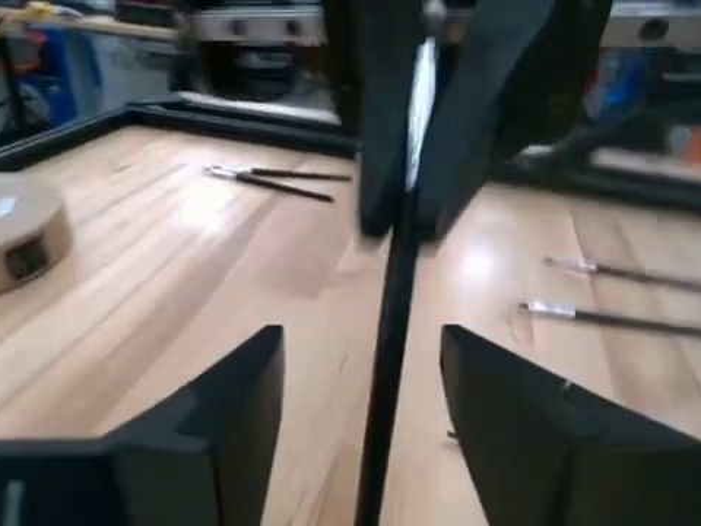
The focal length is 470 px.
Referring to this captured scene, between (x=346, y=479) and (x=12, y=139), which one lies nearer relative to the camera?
(x=346, y=479)

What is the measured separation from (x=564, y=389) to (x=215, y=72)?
0.16 metres

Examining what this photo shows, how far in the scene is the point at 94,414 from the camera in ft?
0.72

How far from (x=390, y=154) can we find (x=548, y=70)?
60mm

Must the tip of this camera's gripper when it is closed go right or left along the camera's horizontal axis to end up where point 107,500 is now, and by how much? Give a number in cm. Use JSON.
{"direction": "left", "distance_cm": 2.2}

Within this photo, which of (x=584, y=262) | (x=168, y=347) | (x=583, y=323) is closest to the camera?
(x=168, y=347)

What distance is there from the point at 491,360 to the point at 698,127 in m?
0.14

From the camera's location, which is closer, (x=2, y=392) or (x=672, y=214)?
(x=2, y=392)

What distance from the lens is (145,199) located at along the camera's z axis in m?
0.42

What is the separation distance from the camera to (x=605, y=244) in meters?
0.43

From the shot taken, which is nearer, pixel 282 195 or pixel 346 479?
pixel 346 479

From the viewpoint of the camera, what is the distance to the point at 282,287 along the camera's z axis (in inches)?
12.80

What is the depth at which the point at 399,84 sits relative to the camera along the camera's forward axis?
0.11m

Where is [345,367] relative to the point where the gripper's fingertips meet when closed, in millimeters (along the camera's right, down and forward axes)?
(-7, 39, 155)

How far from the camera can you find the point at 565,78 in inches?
5.21

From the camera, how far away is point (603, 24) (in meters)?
0.12

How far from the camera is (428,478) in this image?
0.697 feet

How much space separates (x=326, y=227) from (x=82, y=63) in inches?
114.16

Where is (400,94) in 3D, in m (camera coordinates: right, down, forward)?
(0.011, -0.038, 0.108)

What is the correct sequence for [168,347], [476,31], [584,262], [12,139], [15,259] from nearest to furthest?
[476,31] → [168,347] → [15,259] → [584,262] → [12,139]

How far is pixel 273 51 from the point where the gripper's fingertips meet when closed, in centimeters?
12.0

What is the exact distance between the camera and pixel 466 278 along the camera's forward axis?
14.06 inches

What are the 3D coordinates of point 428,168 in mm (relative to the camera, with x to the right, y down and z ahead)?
(16, -19, 99)

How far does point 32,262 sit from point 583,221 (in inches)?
18.27

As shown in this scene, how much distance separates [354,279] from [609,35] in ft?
0.75

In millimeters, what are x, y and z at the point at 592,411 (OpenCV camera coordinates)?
(33, 20, 67)

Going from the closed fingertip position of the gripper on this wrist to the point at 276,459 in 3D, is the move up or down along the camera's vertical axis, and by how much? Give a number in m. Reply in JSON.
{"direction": "down", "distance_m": 0.069}
